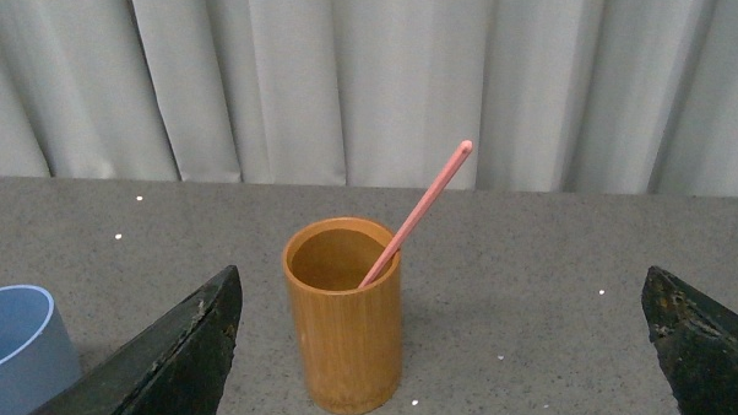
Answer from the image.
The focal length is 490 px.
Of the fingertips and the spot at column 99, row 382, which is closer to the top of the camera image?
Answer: The fingertips.
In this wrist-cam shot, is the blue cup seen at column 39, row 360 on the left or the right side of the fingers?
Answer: Left.
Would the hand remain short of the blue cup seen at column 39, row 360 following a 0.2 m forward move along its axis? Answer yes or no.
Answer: No.
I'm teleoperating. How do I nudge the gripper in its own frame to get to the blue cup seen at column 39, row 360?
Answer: 0.237 m to the left, 0.194 m down, 0.132 m forward.
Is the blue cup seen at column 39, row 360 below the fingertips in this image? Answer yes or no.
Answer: Yes.
